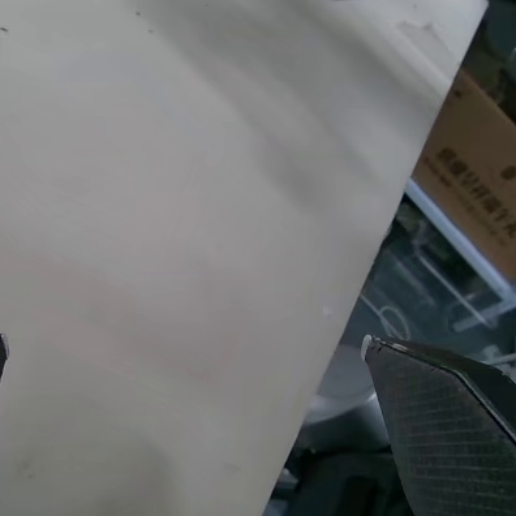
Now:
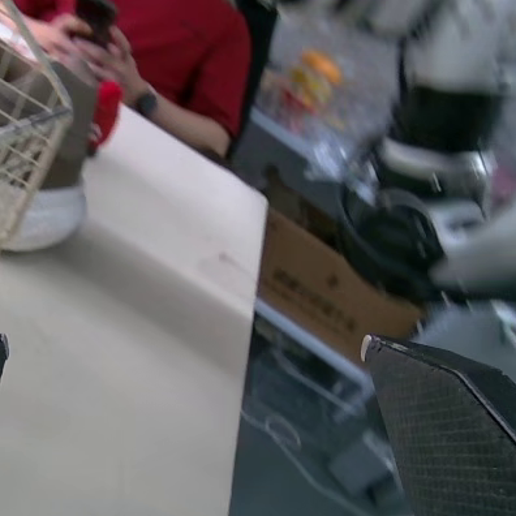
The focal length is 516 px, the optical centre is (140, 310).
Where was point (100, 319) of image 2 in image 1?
[293, 14]
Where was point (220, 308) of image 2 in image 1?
[417, 66]
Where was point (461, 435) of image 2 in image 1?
on the gripper
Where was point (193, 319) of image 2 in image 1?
[387, 61]
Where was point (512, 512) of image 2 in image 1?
on the gripper
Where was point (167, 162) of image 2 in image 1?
out of view
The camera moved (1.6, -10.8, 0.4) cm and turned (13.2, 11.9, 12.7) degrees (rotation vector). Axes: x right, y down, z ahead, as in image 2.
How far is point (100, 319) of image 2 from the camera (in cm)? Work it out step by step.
In image 1: (293, 14)
Lens distortion: small
Without the rotation = (293, 14) rotated by (-13.2, -11.9, -12.7) degrees = (125, 149)
Disparity in y = 149 - 319 = -170 px
Pixels from centre = 149 - 310 = -161 px
Depth = (focal length · move down - pixels from centre · move ahead) / disparity = (516 · (-10.8) - (-161) · 0.4) / (-170) = (-5572.8 - (-64.4)) / (-170) = -5508.4 / (-170) = 32.4 cm
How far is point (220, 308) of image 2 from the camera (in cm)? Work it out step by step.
In image 1: (417, 66)
Lens distortion: small
Without the rotation = (417, 66) rotated by (-13.2, -11.9, -12.7) degrees = (238, 176)
Disparity in y = 176 - 308 = -132 px
Pixels from centre = 176 - 310 = -134 px
Depth = (focal length · move down - pixels from centre · move ahead) / disparity = (516 · (-10.8) - (-134) · 0.4) / (-132) = (-5572.8 - (-53.6)) / (-132) = -5519.2 / (-132) = 41.8 cm
